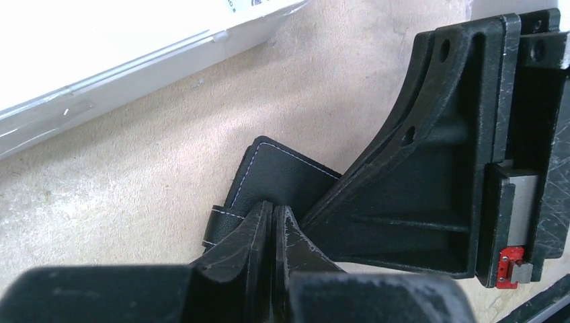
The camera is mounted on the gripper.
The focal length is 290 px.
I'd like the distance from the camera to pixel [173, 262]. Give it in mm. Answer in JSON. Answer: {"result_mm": 157}
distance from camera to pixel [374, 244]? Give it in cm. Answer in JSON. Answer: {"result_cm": 13.3}
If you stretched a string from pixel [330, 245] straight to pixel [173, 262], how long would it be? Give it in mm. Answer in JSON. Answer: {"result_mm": 87}
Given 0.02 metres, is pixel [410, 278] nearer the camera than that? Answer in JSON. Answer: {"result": false}
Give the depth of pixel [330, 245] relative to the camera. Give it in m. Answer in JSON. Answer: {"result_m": 0.135}
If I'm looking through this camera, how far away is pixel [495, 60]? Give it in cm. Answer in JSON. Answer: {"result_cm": 8.9}
